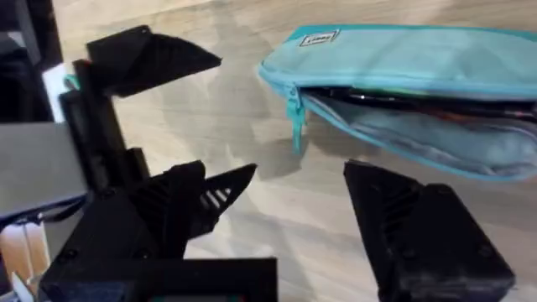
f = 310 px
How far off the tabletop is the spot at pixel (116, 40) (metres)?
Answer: 0.158 metres
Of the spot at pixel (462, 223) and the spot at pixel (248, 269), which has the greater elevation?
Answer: the spot at pixel (248, 269)
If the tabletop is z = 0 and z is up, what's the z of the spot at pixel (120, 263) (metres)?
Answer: 0.272 metres
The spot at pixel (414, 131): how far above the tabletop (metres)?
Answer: 0.083 metres
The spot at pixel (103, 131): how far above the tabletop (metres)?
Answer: 0.186 metres
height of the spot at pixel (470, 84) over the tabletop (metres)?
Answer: 0.093 metres
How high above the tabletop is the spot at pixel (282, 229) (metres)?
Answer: 0.000 metres
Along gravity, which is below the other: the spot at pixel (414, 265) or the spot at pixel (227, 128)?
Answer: the spot at pixel (227, 128)
